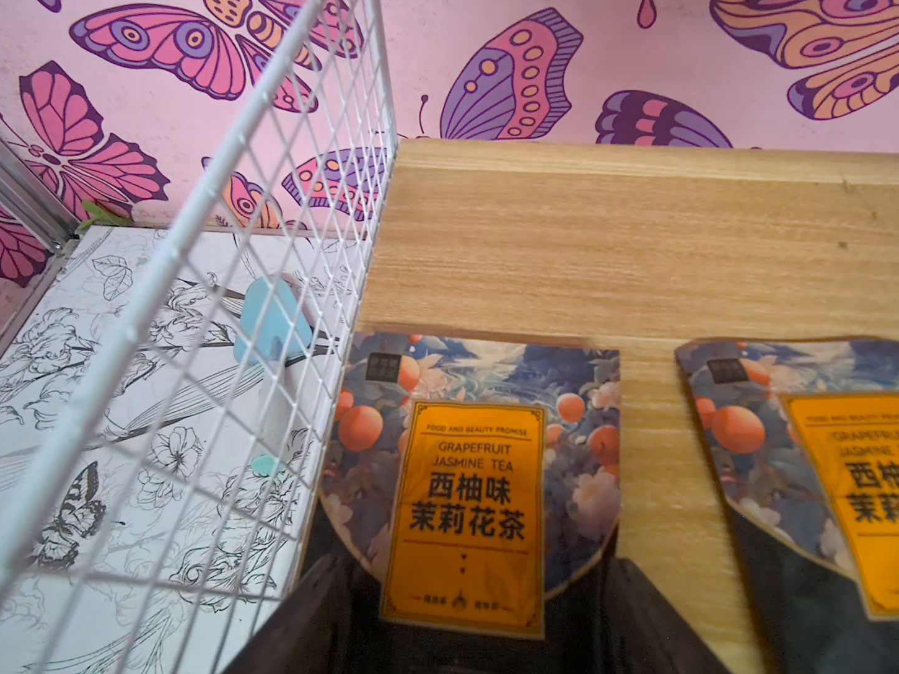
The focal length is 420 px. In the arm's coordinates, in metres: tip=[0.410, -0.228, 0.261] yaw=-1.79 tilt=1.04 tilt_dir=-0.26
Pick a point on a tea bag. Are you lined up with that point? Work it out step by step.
Tea bag: pixel (468, 470)
Going straight down, the gripper lands at: (478, 580)
Offset right in the image ≈ -0.003 m
Offset up in the image ≈ 0.021 m
Image right, in the arm's axes = (cos(yaw), sin(yaw)) = (cos(-1.79), sin(-1.79)) = (-0.217, -0.976)
Image up, in the arm's axes = (-sin(yaw), cos(yaw)) = (0.976, -0.217)
Move = offset right × image right + offset up × image up = -0.003 × (-0.217, -0.976) + 0.021 × (0.976, -0.217) = (0.021, -0.002) m
Goal = tip + move = (0.410, -0.228) + (0.021, -0.002) = (0.431, -0.230) m
Length of the move = √(0.021² + (-0.002)²) = 0.021 m
Lined up (within 0.02 m)? 0.021 ≥ 0.02, so no
